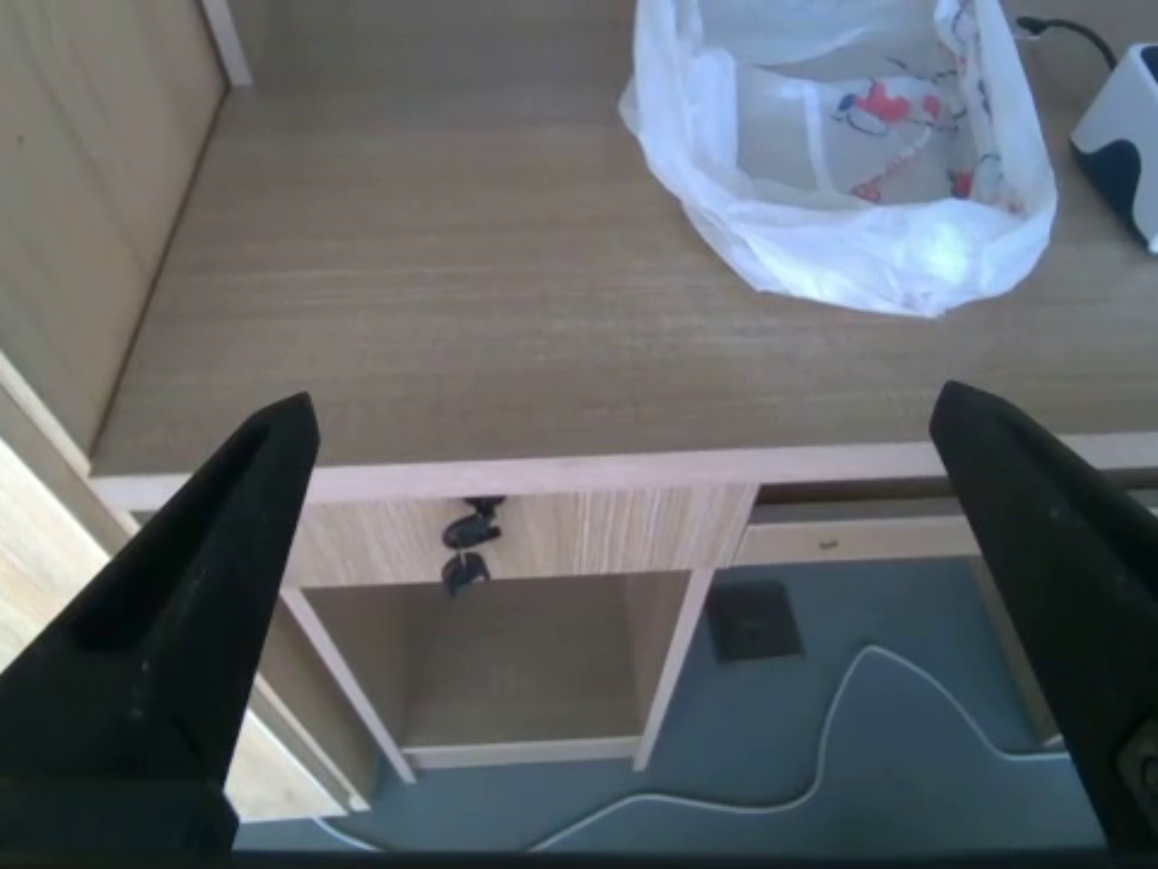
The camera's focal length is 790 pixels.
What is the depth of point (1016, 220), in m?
0.378
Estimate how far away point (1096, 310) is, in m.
0.421
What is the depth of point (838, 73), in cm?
52.4
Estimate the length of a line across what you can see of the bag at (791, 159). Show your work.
Real size ~ 21.9 cm
Edges: (645, 159), (1048, 159)
Apparent size = 1048 - 645 = 403 px
